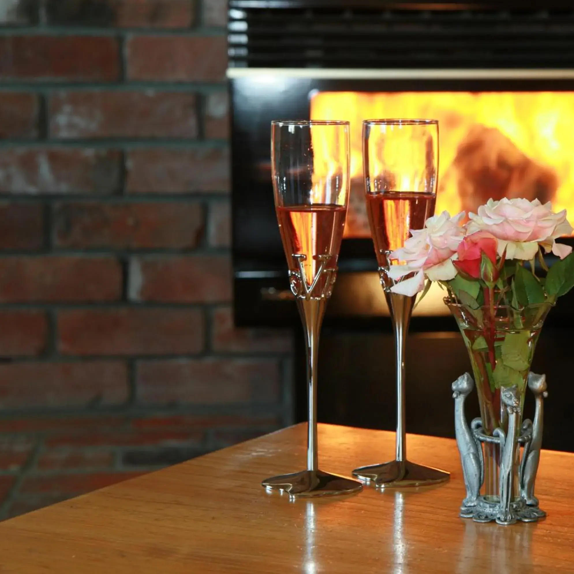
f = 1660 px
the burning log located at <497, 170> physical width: 128 mm
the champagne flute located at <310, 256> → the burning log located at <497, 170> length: 827 mm
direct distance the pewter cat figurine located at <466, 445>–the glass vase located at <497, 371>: 58 mm
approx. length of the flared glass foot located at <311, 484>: 72 mm
